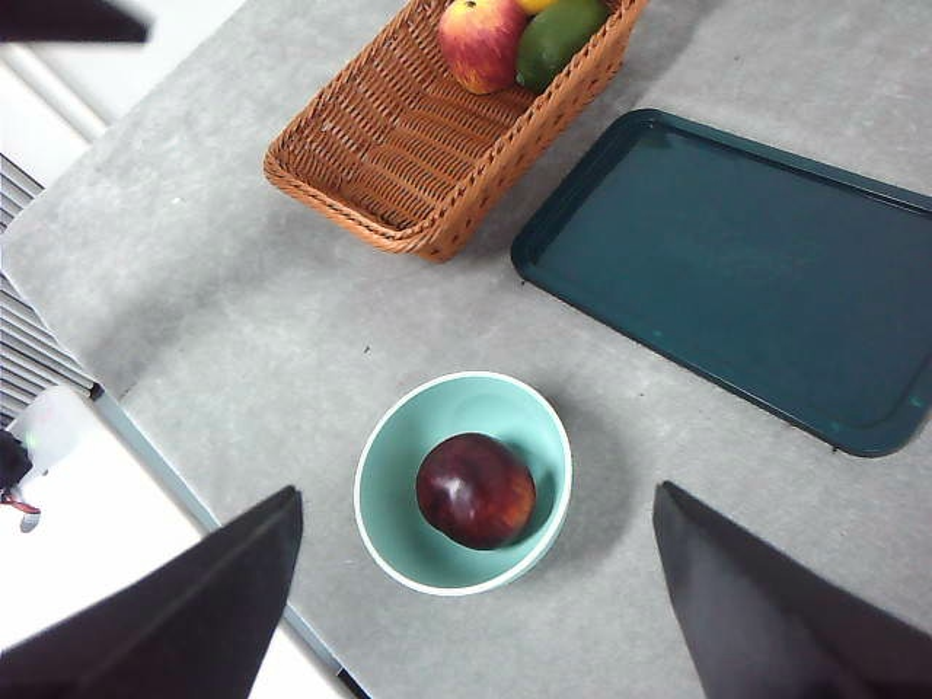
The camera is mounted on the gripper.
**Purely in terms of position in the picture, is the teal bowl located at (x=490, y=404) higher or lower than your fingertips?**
higher

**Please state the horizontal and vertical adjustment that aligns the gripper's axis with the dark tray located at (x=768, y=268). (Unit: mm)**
right 175 millimeters / down 28 millimeters

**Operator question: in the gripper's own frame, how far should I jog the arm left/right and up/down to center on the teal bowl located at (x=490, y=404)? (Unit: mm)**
right 7 millimeters / down 93 millimeters

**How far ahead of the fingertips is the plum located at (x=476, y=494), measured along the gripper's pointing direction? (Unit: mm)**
176 millimeters

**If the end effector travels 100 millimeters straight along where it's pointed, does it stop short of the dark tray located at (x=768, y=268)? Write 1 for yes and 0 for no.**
1

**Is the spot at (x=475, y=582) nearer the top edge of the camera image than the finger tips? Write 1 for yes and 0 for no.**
0

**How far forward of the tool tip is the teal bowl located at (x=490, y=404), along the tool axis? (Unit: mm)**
233 millimeters

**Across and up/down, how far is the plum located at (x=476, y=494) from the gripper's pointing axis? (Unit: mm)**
left 1 millimeter / down 116 millimeters

